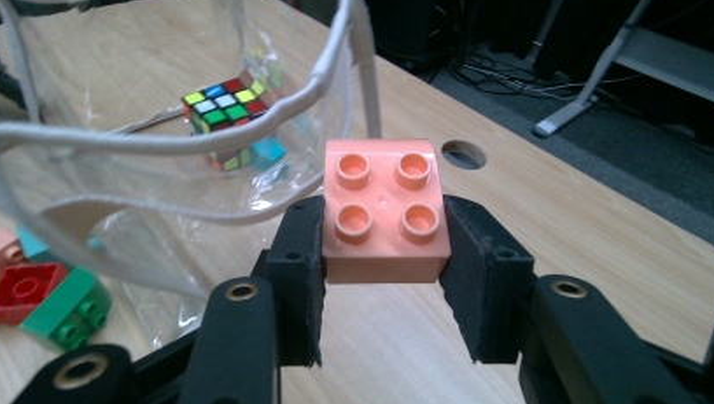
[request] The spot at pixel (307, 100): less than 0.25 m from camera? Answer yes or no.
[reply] yes
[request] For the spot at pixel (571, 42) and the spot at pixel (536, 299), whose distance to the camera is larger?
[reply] The spot at pixel (571, 42) lies farther out.
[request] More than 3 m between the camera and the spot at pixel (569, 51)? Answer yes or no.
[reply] no
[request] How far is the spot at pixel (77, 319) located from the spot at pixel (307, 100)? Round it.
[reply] The distance is about 0.2 m.
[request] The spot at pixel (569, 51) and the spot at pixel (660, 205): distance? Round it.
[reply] Approximately 0.9 m.
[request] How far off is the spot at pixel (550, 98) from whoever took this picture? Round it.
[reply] That's 1.8 m.
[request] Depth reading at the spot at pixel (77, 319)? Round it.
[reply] It's about 0.2 m away.
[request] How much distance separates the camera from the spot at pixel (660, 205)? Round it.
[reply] 1.4 m from the camera.
